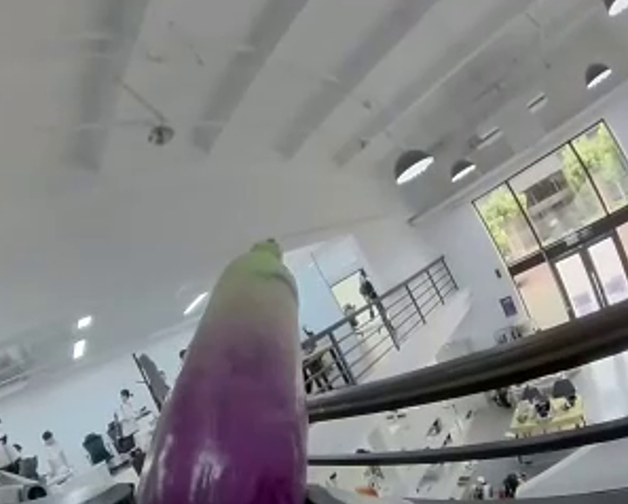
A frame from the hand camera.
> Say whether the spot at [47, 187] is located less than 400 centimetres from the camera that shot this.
Yes
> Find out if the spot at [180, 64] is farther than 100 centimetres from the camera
Yes
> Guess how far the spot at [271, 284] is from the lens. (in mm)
119 millimetres
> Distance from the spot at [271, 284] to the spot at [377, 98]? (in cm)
494.3 centimetres
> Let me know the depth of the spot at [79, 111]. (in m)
2.155 metres
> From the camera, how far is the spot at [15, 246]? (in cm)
189.3 centimetres
